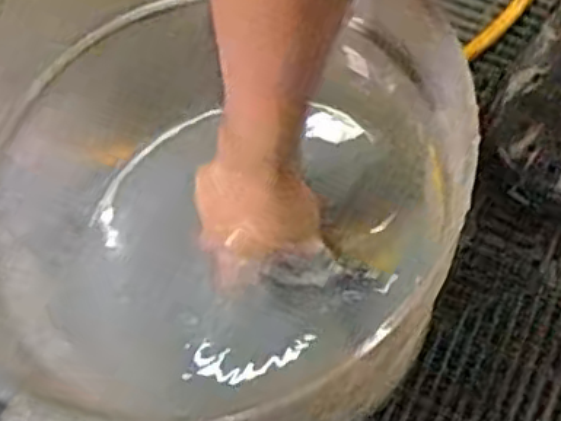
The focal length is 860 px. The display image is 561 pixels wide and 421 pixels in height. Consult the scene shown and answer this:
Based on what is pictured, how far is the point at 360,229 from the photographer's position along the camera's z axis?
2.144ft

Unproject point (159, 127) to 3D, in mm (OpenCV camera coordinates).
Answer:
(-91, -65, 679)

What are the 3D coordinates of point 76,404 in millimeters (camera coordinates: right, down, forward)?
(-96, 92, 430)

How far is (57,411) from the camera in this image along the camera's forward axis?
427 mm

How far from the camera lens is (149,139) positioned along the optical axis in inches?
26.62

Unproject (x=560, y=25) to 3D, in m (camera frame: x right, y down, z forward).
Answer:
(0.253, -0.167, 0.745)

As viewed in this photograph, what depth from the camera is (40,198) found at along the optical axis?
0.613 m

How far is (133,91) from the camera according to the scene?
2.095 ft

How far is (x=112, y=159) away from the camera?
661 mm

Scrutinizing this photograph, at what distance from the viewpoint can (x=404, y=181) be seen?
0.644m

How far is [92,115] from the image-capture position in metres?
0.621

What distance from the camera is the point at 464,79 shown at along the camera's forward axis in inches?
17.83
